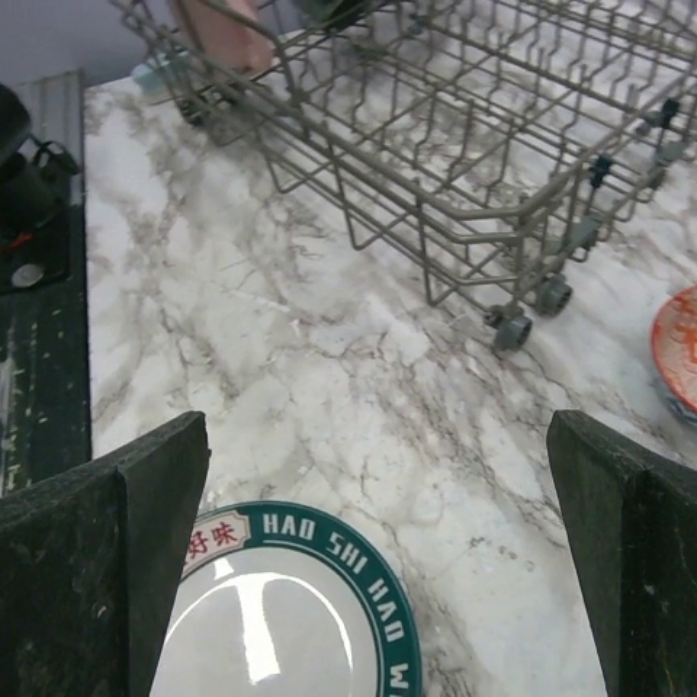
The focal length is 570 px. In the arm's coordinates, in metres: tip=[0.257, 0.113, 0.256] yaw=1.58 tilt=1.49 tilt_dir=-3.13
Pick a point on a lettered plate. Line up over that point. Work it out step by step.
Lettered plate: pixel (291, 609)
Going straight down, the gripper lands at: (426, 606)
Gap right in the picture ≈ -0.082 m
Gap up in the picture ≈ -0.001 m
Picture right, in the arm's axes = (cos(yaw), sin(yaw)) = (cos(1.58), sin(1.58)) = (-0.009, 1.000)
Picture up, in the arm's axes = (-sin(yaw), cos(yaw)) = (-1.000, -0.009)
Move = gap right × picture right + gap up × picture up = -0.082 × (-0.009, 1.000) + (-0.001) × (-1.000, -0.009) = (0.002, -0.082) m
Goal = tip + move = (0.257, 0.113) + (0.002, -0.082) = (0.259, 0.031) m
Distance to move = √(0.002² + (-0.082)²) = 0.082 m
Lined up already (within 0.02 m)? 0.082 ≥ 0.02, so no
